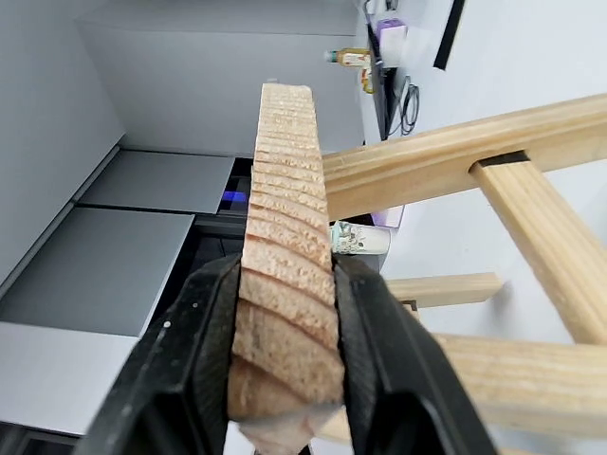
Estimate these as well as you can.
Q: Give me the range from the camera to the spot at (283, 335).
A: Around 7.2 centimeters.
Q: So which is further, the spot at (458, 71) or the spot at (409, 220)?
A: The spot at (409, 220).
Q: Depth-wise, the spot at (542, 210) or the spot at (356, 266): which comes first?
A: The spot at (356, 266).
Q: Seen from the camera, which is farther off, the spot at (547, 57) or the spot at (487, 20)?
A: The spot at (487, 20).
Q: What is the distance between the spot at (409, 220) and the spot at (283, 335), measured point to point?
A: Around 58.3 centimeters.
